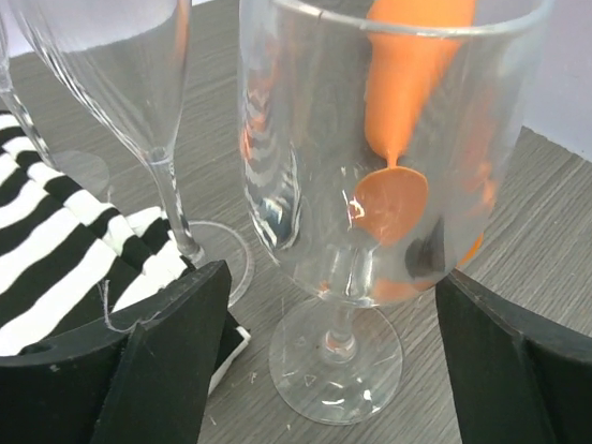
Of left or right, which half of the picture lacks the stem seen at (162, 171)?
right
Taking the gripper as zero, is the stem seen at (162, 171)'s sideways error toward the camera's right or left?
left
